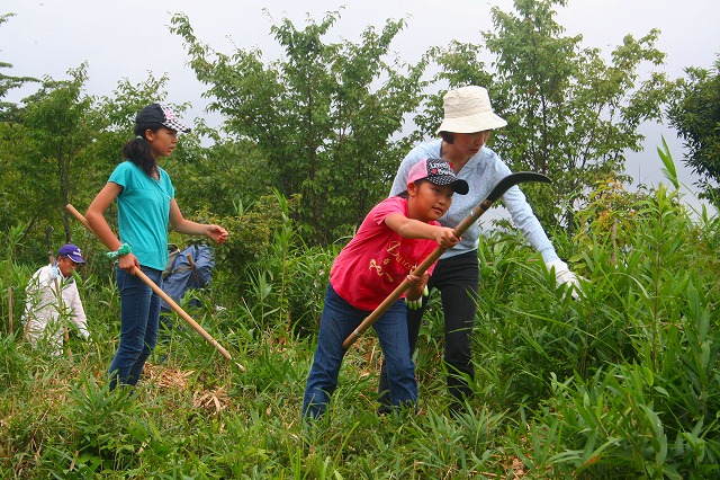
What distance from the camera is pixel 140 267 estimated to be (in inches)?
162

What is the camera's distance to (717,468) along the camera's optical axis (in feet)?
9.32

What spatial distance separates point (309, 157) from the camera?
13.6 metres

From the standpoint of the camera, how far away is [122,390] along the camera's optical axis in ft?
12.7

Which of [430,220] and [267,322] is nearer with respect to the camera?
[430,220]

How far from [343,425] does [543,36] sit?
1156 cm

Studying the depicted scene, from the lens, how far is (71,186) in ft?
48.1

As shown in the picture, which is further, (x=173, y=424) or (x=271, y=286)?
(x=271, y=286)

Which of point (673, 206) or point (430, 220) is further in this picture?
point (673, 206)

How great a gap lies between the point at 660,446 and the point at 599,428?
22cm

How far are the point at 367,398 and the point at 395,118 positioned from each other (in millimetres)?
10171

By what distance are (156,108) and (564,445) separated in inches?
105

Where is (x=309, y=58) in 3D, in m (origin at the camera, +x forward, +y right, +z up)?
(13.55, -0.84, 3.06)

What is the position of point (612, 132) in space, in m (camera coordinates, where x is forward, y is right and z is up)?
(13.83, 4.34, 1.85)

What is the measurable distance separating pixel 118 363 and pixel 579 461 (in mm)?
2311

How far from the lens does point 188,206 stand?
45.8 ft

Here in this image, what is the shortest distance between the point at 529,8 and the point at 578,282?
36.0 feet

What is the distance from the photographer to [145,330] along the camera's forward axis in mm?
4086

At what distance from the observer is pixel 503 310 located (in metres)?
4.33

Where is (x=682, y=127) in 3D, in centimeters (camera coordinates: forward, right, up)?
(1313, 526, 183)

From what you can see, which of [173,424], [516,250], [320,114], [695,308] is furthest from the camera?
[320,114]

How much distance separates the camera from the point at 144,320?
404cm

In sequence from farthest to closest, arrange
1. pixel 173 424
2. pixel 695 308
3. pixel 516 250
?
pixel 516 250 > pixel 173 424 > pixel 695 308
